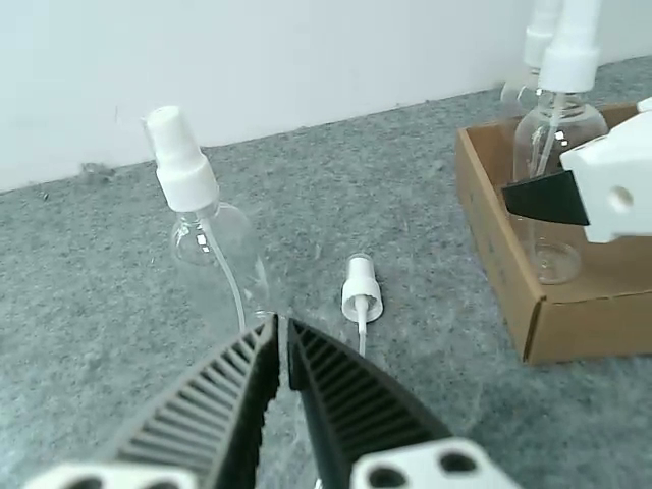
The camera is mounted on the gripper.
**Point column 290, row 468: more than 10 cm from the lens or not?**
Yes

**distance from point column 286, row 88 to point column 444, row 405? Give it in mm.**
435 mm

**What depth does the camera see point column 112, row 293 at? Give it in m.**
0.42 m

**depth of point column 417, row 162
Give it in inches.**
19 in

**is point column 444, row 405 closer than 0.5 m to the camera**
Yes

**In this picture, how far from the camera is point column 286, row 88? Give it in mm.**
575 mm

